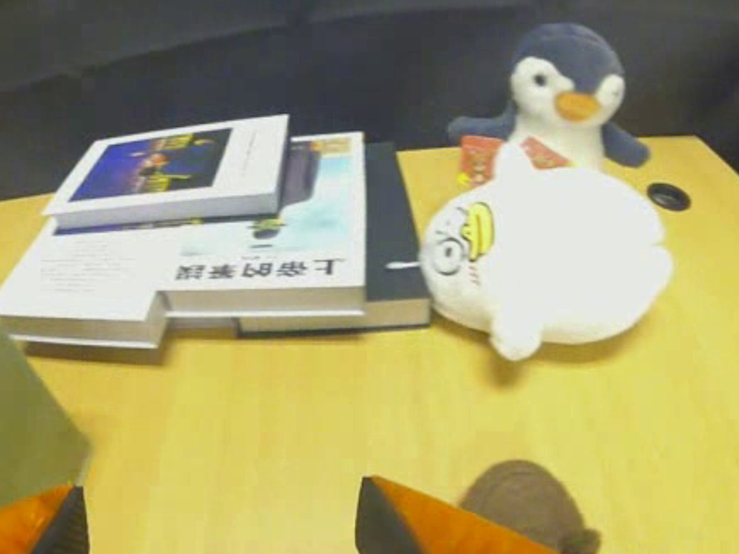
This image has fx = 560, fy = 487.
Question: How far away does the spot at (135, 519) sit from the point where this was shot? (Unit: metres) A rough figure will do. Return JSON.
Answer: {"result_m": 0.33}

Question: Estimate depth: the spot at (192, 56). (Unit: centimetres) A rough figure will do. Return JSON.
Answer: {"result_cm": 67}

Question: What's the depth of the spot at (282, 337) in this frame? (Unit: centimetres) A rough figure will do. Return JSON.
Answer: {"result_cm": 45}

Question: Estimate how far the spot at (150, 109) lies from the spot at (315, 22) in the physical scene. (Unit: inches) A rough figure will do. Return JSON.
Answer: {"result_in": 11}

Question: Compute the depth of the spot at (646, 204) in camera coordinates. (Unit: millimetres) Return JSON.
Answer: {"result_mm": 400}

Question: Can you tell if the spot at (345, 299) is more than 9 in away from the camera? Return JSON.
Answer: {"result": true}

